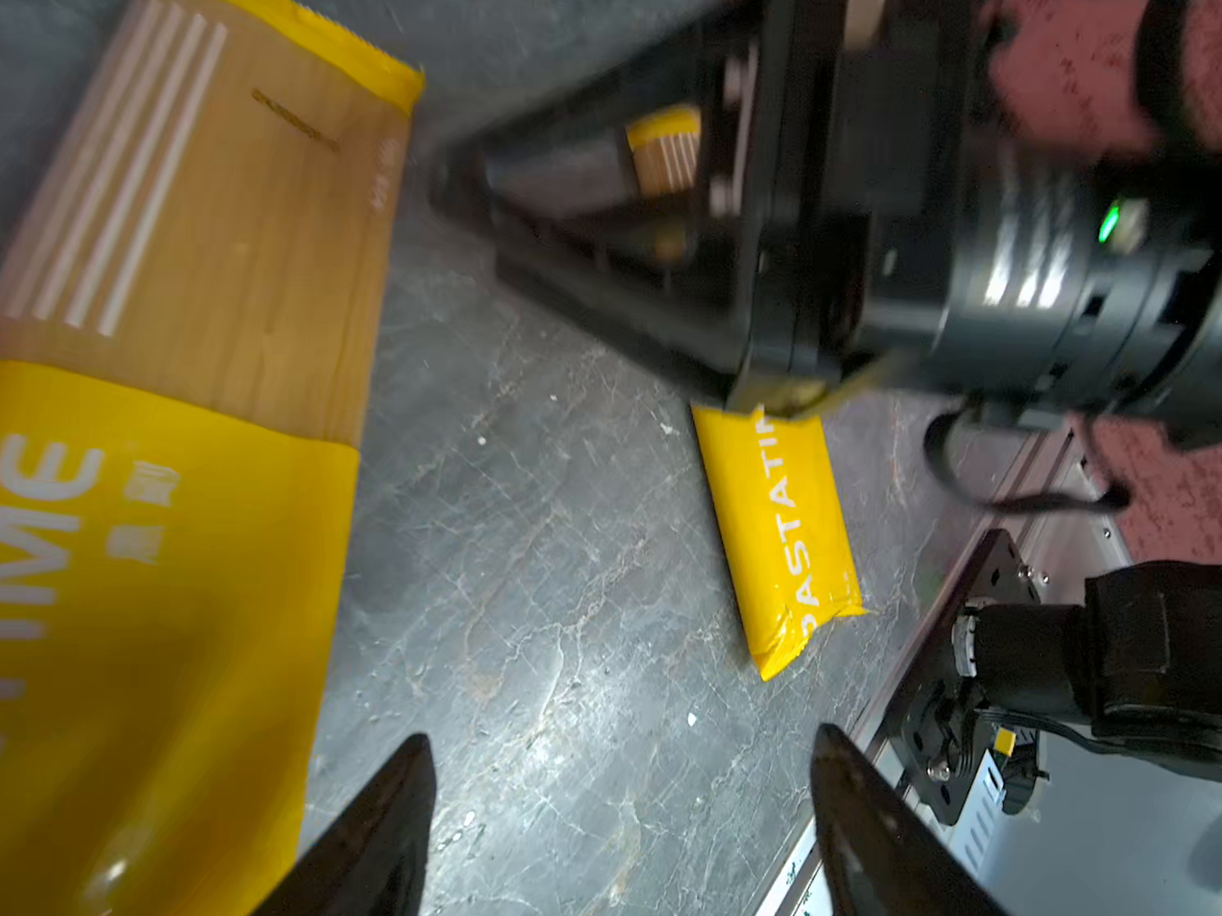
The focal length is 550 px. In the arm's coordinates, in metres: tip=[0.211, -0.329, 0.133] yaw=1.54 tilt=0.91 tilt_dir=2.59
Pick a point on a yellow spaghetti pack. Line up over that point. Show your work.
Yellow spaghetti pack: at (769, 464)
Where the gripper would land: (430, 690)
Gap right in the image ≈ 0.147 m
Gap up in the image ≈ 0.089 m
Image right, in the arm's axes = (cos(yaw), sin(yaw)) = (cos(1.54), sin(1.54)) = (0.031, 1.000)
Image up, in the arm's axes = (-sin(yaw), cos(yaw)) = (-1.000, 0.031)
Move = gap right × image right + gap up × image up = 0.147 × (0.031, 1.000) + 0.089 × (-1.000, 0.031) = (-0.084, 0.150) m
Target = tip + move = (0.211, -0.329) + (-0.084, 0.150) = (0.127, -0.179) m
Distance to move = √((-0.084)² + 0.150²) = 0.172 m
Already lined up (within 0.02 m)? 0.172 ≥ 0.02, so no
